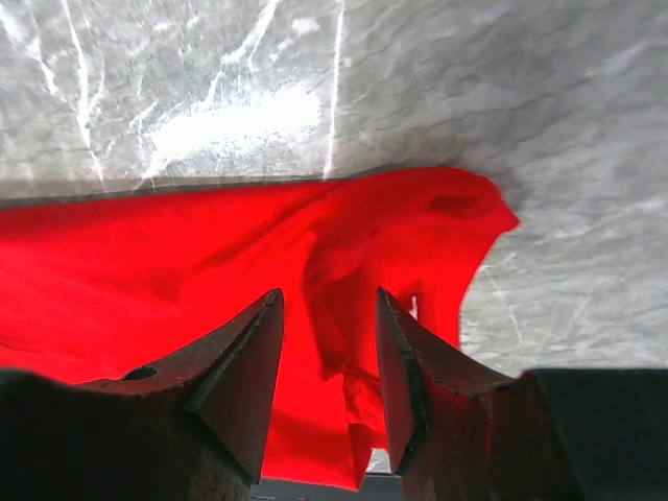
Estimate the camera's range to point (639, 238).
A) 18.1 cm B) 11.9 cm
A
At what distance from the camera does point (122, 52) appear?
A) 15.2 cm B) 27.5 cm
A
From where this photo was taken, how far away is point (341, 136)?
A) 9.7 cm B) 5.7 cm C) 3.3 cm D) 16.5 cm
D
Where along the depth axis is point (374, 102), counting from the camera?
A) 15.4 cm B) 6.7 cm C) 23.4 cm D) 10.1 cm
A
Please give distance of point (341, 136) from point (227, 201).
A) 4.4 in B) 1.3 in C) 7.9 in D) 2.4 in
D
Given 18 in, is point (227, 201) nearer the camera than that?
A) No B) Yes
B
